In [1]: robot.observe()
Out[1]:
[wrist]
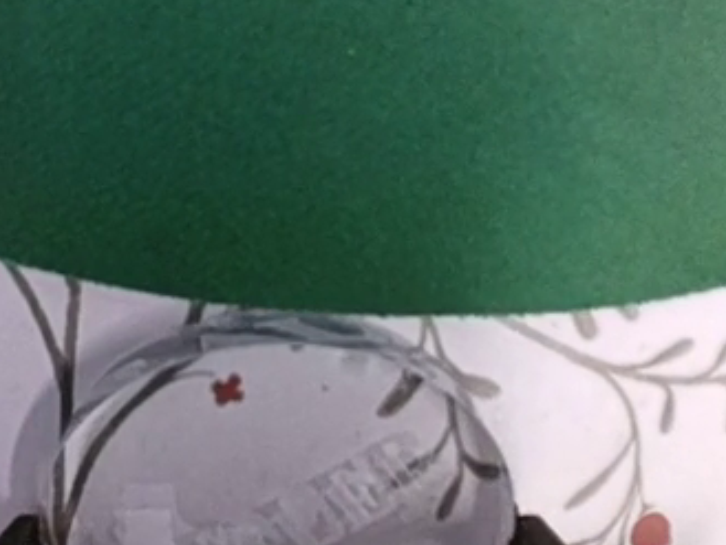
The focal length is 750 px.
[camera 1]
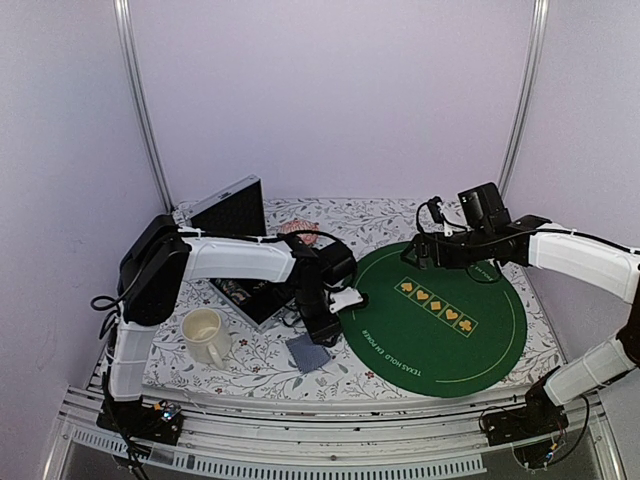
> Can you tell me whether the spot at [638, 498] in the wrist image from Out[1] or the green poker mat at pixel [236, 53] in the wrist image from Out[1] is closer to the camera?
the green poker mat at pixel [236, 53] in the wrist image from Out[1]
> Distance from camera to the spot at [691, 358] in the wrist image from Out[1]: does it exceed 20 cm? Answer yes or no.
no
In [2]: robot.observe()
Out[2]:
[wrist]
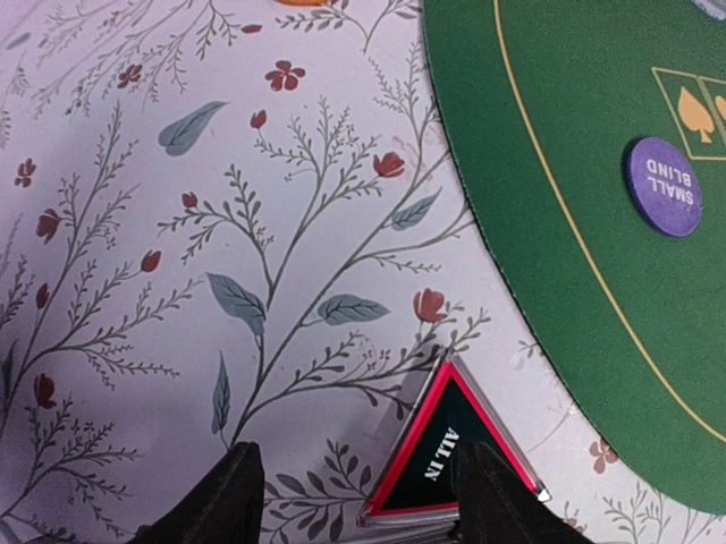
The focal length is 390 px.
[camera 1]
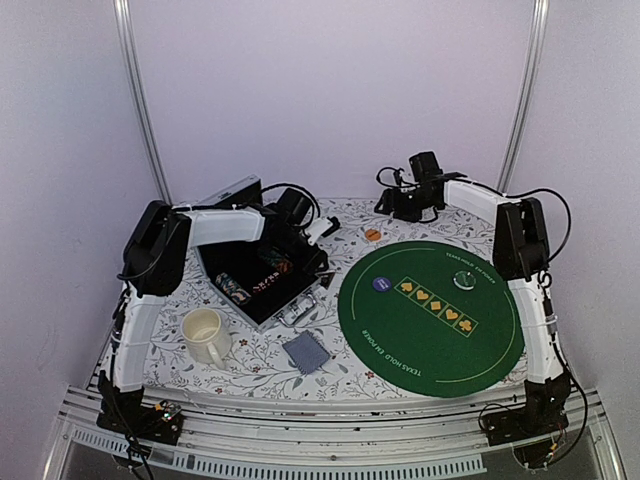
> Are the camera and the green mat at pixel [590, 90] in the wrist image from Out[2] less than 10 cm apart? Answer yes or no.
no
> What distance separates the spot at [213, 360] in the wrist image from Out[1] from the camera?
8.5 cm
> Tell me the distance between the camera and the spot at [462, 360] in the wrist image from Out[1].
9.4 cm
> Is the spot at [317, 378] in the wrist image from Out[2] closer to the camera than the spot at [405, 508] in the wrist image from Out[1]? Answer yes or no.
no
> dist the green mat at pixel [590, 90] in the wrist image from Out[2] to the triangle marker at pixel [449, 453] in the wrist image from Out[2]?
16.4 cm
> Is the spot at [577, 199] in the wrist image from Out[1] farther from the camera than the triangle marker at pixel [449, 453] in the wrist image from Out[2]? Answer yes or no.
no
